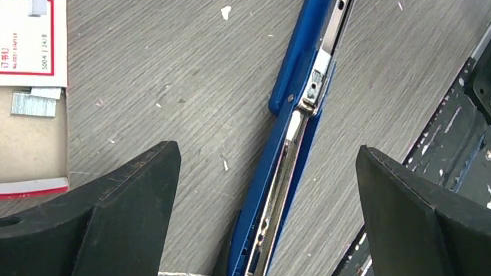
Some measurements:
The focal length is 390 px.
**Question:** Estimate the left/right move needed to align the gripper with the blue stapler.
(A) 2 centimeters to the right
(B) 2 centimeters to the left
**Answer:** A

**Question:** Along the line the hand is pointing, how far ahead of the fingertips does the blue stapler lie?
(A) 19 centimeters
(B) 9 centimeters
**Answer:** B

